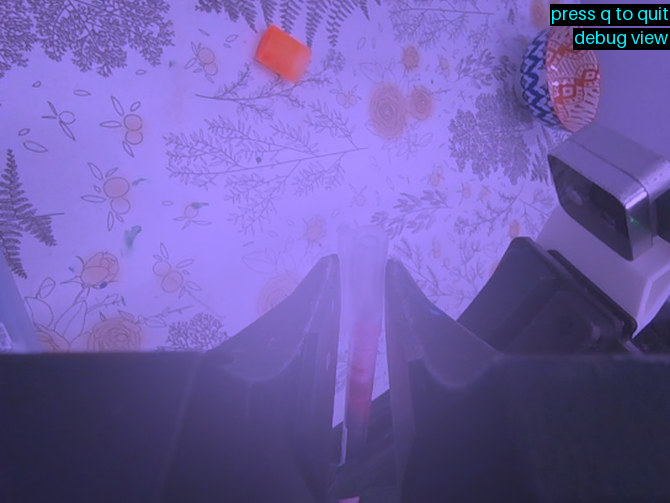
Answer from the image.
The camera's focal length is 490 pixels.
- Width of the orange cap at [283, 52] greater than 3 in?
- nope
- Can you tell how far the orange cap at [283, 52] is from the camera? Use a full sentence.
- The orange cap at [283, 52] appears at a camera distance of 12 in.
